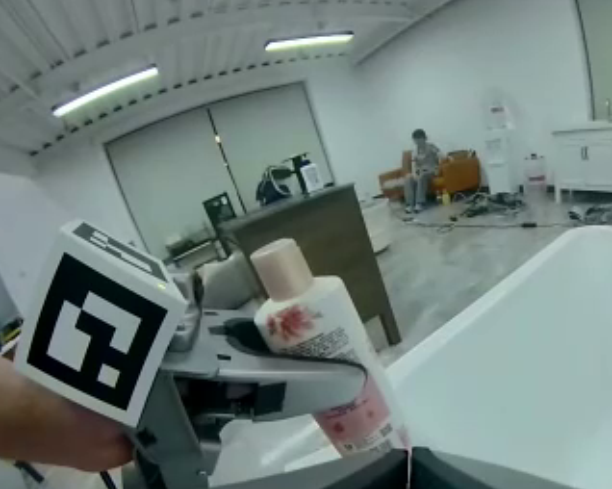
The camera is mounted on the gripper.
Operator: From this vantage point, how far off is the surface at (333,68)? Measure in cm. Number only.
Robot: 524
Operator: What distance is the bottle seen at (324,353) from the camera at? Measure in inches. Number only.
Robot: 7
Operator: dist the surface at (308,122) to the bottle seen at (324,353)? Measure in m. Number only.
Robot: 5.72
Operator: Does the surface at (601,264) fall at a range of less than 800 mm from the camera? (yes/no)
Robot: yes
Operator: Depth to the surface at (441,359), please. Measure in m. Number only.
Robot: 0.33
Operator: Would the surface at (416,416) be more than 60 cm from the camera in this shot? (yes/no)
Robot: no
